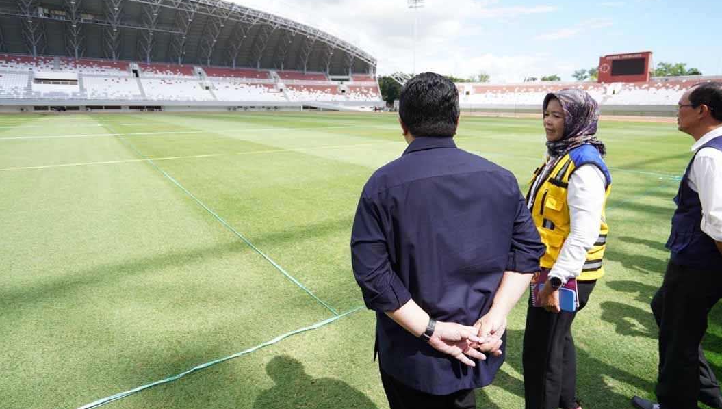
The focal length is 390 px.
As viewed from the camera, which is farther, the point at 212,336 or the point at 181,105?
the point at 181,105

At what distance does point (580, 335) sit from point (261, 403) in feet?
8.90

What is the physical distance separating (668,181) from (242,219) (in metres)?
10.3

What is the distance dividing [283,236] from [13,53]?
2672 inches

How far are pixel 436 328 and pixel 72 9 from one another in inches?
2440

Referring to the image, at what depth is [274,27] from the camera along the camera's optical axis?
57778mm

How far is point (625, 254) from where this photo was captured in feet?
17.3

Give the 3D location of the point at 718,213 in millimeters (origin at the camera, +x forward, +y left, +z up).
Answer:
(2044, -1839, -47)

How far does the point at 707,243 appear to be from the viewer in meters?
2.22

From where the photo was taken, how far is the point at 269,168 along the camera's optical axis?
10.7 meters

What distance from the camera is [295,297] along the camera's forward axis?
3995 millimetres

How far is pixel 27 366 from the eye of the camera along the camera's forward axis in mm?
2926

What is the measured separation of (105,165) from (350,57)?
71239 millimetres

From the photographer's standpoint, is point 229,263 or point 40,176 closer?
point 229,263

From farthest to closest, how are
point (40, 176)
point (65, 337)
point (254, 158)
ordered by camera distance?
1. point (254, 158)
2. point (40, 176)
3. point (65, 337)

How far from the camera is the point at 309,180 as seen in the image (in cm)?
928

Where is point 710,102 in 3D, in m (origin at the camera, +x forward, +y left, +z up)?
(2.20, -1.94, 0.57)

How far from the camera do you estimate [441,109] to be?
151 centimetres

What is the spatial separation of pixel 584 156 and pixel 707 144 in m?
0.76

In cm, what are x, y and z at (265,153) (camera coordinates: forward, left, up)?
(1333, 326, 175)

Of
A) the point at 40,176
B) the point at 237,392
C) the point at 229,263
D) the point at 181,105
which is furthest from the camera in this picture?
the point at 181,105

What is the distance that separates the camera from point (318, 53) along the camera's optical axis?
7393cm

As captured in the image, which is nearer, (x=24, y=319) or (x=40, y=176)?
(x=24, y=319)
